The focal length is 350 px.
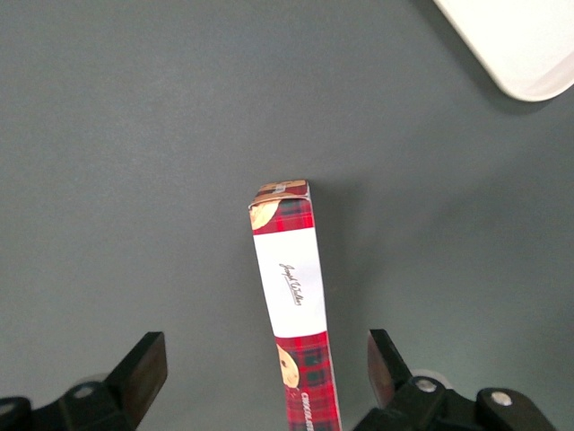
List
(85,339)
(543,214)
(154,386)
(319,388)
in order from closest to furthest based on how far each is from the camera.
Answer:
(154,386) → (319,388) → (543,214) → (85,339)

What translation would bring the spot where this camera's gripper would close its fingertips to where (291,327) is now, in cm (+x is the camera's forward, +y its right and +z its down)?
(6.8, 1.4, 1.9)

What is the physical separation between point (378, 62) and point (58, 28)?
25.5cm

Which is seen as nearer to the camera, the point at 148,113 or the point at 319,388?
the point at 319,388

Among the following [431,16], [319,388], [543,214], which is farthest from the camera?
[543,214]

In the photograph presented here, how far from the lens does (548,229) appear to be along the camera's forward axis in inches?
11.79

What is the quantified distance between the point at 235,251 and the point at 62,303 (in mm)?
176

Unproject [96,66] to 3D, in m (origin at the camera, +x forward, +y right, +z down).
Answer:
(0.281, -0.157, -0.124)

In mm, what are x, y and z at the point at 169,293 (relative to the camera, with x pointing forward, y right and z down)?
(324, -112, 68)

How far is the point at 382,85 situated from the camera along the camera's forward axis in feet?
0.91

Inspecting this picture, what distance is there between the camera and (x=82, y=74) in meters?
0.28

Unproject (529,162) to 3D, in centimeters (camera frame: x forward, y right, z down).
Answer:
(28.7, 20.0, -4.8)

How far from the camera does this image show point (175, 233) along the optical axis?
1.020 feet

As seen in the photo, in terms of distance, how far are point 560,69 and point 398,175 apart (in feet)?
0.47

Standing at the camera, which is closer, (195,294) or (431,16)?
(431,16)

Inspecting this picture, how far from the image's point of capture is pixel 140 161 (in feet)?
0.97

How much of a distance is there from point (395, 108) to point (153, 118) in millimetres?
199

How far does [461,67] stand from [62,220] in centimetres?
36.3

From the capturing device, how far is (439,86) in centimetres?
27.7

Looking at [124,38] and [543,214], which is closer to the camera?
[124,38]

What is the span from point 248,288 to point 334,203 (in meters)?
0.11

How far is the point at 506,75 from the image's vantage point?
272 mm

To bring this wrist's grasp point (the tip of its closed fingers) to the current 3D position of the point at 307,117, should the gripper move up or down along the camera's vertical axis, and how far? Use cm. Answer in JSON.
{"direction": "up", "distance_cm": 13.7}

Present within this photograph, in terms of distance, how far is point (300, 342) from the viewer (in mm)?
234

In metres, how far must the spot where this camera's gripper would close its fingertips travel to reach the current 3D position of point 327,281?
0.16

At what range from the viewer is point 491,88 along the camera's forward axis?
276mm

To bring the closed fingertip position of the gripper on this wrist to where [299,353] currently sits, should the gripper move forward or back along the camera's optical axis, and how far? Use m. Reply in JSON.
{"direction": "forward", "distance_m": 0.072}
